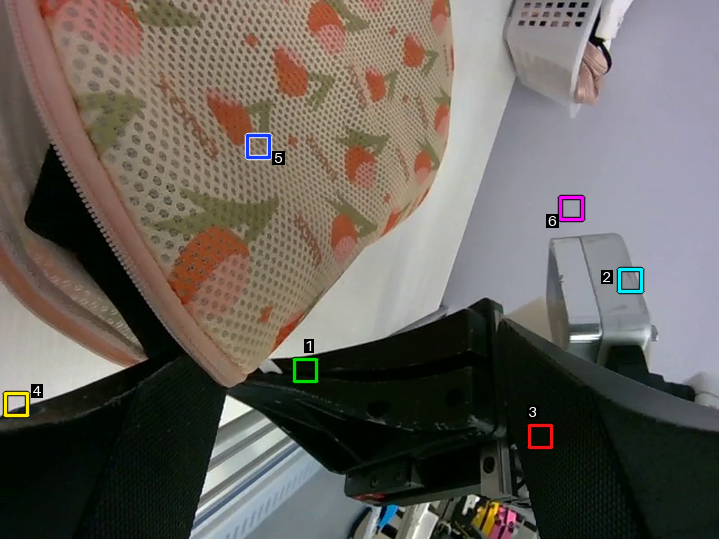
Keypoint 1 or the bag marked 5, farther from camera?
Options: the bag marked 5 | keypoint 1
keypoint 1
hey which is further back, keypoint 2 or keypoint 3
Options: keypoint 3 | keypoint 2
keypoint 2
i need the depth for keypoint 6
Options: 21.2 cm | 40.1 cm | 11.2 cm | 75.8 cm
75.8 cm
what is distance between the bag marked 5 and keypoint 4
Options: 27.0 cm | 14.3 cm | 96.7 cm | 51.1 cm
14.3 cm
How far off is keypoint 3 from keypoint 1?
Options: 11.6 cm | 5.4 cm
11.6 cm
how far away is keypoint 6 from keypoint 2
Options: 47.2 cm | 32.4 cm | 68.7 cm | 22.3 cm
68.7 cm
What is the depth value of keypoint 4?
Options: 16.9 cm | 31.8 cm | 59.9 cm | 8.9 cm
16.9 cm
